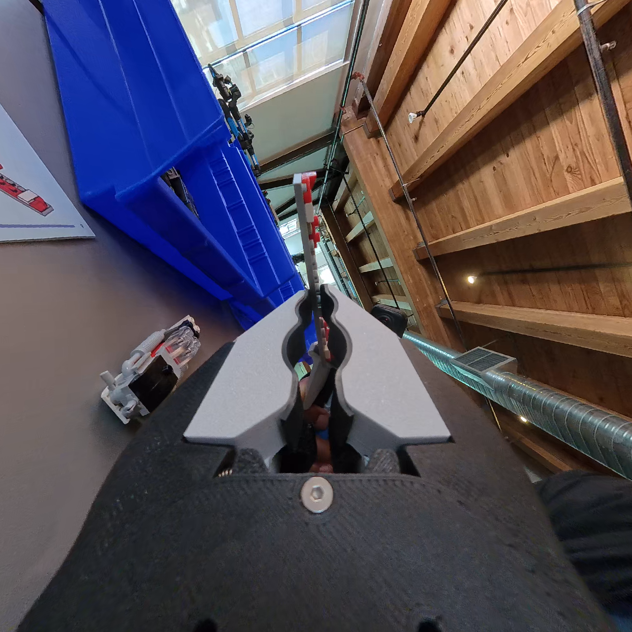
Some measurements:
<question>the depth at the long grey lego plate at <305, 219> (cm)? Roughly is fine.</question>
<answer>Its depth is about 11 cm.</answer>
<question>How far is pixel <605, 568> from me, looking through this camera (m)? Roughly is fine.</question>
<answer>Estimated at 0.23 m.</answer>
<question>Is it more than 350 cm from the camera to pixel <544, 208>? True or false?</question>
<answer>False</answer>
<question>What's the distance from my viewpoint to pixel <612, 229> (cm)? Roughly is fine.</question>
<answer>Roughly 225 cm from the viewpoint.</answer>
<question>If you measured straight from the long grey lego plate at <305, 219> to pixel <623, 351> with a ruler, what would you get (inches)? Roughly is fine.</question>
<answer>134 in</answer>
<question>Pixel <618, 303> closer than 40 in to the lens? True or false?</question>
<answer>False</answer>
